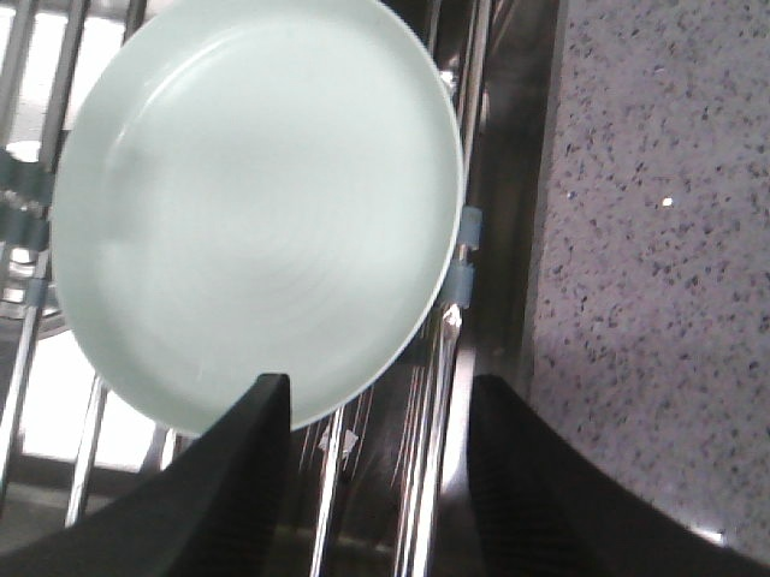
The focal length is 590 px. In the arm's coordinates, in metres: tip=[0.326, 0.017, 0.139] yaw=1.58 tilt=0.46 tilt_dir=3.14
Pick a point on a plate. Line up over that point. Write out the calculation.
Plate: pixel (253, 216)
Spot straight below the gripper: (376, 378)
Gap right in the picture ≈ -0.052 m
Gap up in the picture ≈ 0.062 m
Picture right, in the arm's axes = (cos(yaw), sin(yaw)) = (cos(1.58), sin(1.58)) = (-0.009, 1.000)
Picture up, in the arm's axes = (-sin(yaw), cos(yaw)) = (-1.000, -0.009)
Move = gap right · picture right + gap up · picture up = -0.052 · (-0.009, 1.000) + 0.062 · (-1.000, -0.009) = (-0.062, -0.053) m
New position = tip + move = (0.326, 0.017) + (-0.062, -0.053) = (0.264, -0.036) m
Length of the move = √((-0.062)² + (-0.053)²) = 0.082 m
Lined up already (within 0.02 m)? 0.082 ≥ 0.02, so no
